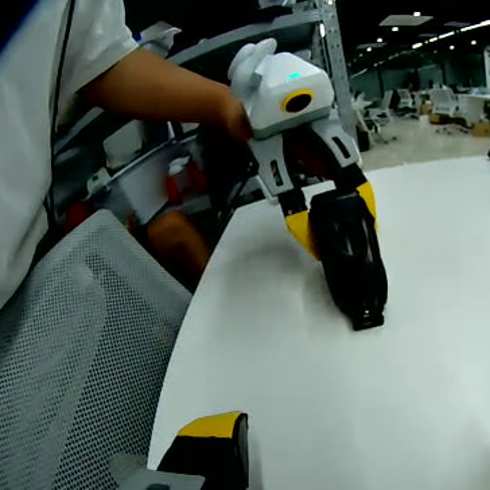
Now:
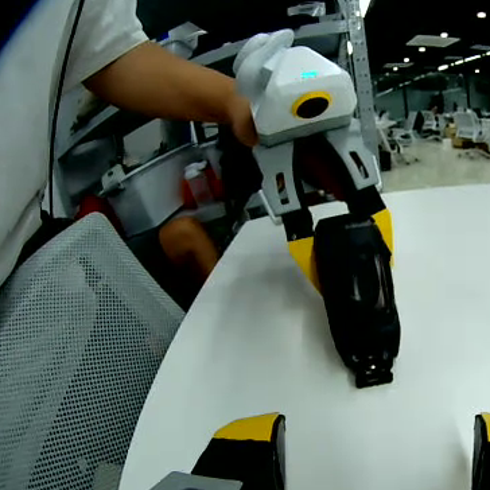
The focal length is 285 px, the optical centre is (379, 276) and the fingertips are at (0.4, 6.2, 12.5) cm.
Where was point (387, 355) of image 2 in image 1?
[377, 302]
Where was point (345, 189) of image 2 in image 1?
[330, 169]
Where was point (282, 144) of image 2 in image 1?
[273, 136]
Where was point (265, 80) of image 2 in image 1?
[256, 83]
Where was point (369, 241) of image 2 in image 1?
[355, 209]
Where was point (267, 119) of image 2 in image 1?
[260, 116]
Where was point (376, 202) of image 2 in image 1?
[358, 177]
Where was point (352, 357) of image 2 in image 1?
[348, 305]
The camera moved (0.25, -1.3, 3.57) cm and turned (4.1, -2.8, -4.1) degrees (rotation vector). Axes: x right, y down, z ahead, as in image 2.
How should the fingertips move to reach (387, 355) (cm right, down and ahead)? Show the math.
Same point in image 1: (377, 302)
Lens distortion: small
With the camera's turn undone = (377, 302) rotated by (-4.1, 2.8, 4.1) degrees = (388, 323)
Shift in y = 323 − 355 = -32 px
Pixels from centre = 323 − 276 = 47 px
Depth = (focal length × move down − pixels from centre × move ahead) ÷ shift = (285 × (-1.3) − 47 × 3.57) ÷ (-32) = (-370.5 − 167.79) ÷ (-32) = -538.29 ÷ (-32) = 16.8 cm
Right of the camera = (x − centre x) × depth ÷ focal length = (387 − 379) × 16.8 ÷ 285 = 0.5 cm
Down from the camera = (y − centre y) × depth ÷ focal length = (355 − 276) × 16.8 ÷ 285 = 4.7 cm
From the fingertips = (right, down, depth) − fingertips = (0.5, 4.7, 16.8) − (0.4, 6.2, 12.5) = (0.1, -1.5, 4.3) cm
Would closing now pinch that exact spot? no
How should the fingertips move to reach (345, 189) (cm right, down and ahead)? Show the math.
Same point in image 1: (330, 169)
Lens distortion: small
With the camera's turn undone = (330, 169) rotated by (-4.1, 2.8, 4.1) degrees = (352, 190)
Shift in x = 352 − 345 = 7 px, too small to triangulate
Depth ≈ 23.1 cm
Right of the camera ≈ -2.9 cm
Down from the camera ≈ -7.4 cm
From the fingertips = (right, down, depth) − fingertips = (-2.9, -7.4, 23.1) − (0.4, 6.2, 12.5) = (-3.3, -13.6, 10.6) cm
Would closing now pinch that exact spot? no
